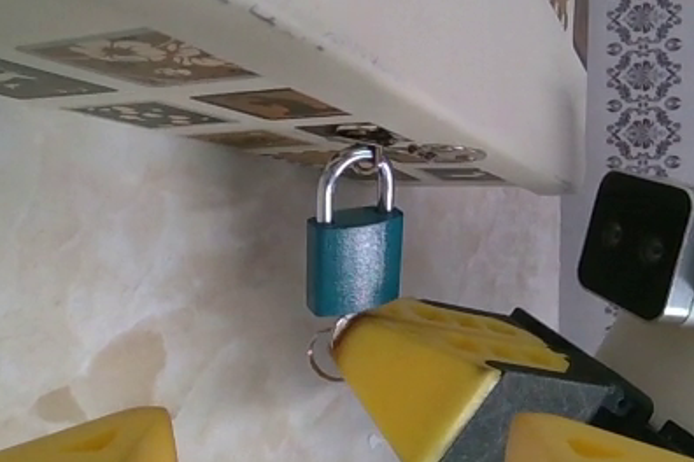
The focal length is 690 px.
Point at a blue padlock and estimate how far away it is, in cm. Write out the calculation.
Position in the image: (353, 242)
Endpoints: (307, 231), (402, 231)
Size in pixels = 402 − 307 = 95 px
Physical size ≈ 2.4 cm
Distance from the camera = focal length × physical size / size in pixels = 690 × 2.4 / 95 = 17.4 cm
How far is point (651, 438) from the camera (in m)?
0.191
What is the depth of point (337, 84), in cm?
9.9
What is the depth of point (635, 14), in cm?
70.7
